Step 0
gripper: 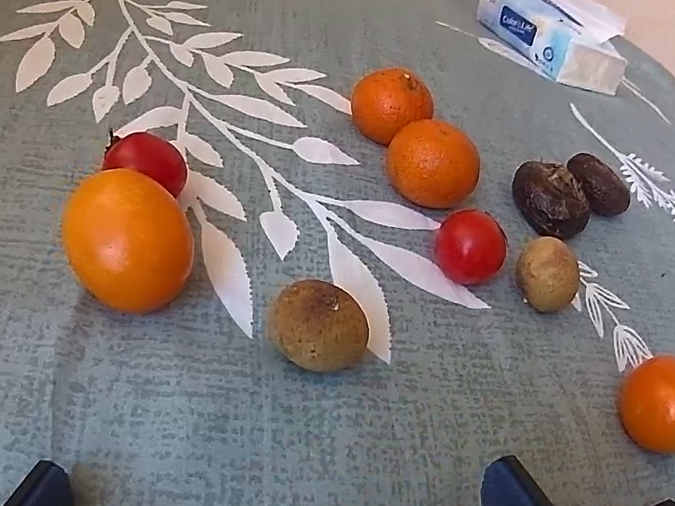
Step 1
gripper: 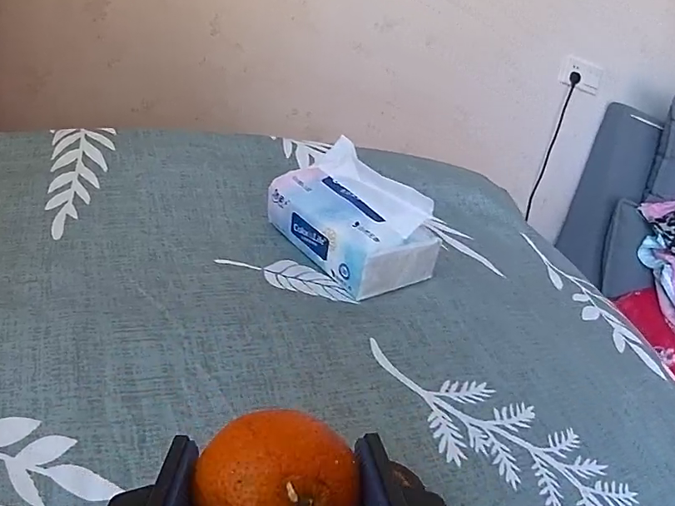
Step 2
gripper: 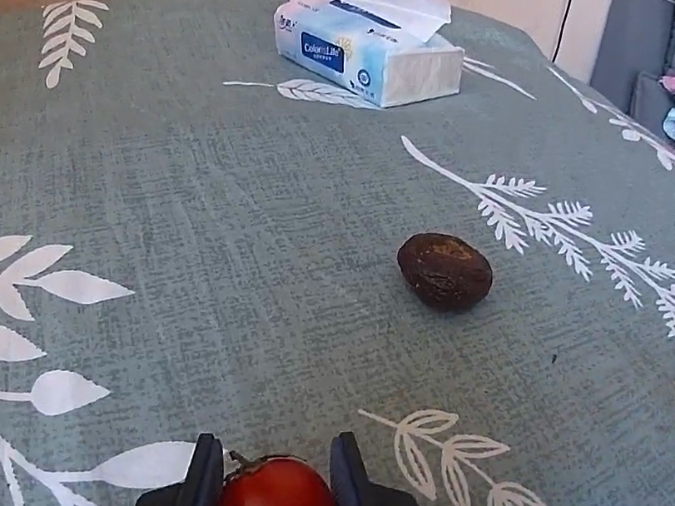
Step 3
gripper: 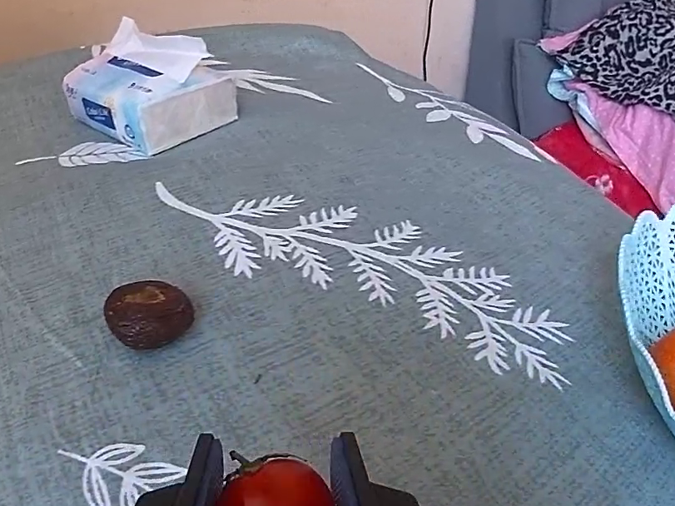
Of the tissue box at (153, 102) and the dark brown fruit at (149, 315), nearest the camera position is the dark brown fruit.
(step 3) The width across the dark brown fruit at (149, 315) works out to 0.040 m.
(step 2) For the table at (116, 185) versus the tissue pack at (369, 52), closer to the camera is the table.
